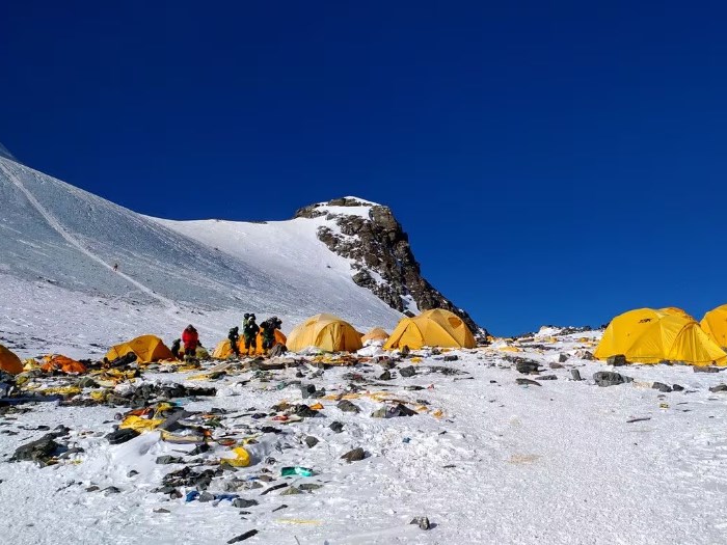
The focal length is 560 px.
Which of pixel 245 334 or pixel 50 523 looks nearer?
pixel 50 523

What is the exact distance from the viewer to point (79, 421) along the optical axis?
36.2 feet

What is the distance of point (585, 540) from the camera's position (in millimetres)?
5772

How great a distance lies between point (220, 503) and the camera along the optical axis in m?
7.07

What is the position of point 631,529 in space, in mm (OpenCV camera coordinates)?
(2862, 2749, 5937)

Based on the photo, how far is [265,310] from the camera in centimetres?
5328

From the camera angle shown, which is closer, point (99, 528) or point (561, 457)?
point (99, 528)

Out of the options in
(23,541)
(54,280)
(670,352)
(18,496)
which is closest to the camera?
(23,541)

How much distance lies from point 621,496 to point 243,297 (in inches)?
2035

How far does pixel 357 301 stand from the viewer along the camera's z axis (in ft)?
260

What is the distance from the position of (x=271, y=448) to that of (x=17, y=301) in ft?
105

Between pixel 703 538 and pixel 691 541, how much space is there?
0.53 feet

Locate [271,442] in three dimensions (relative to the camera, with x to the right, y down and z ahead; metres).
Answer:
(-1.50, 2.78, 9.07)

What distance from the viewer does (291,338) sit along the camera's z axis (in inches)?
983

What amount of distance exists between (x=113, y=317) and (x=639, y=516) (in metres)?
36.6

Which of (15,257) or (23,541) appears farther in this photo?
(15,257)

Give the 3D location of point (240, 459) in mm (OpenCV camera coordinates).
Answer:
(-1867, 2837, 8423)

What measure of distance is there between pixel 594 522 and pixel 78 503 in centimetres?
633

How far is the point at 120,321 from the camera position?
36359 millimetres

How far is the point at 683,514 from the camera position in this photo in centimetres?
624

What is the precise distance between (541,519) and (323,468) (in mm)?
3273

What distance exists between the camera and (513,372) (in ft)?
52.4

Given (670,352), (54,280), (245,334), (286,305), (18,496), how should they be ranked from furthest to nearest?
(286,305), (54,280), (245,334), (670,352), (18,496)
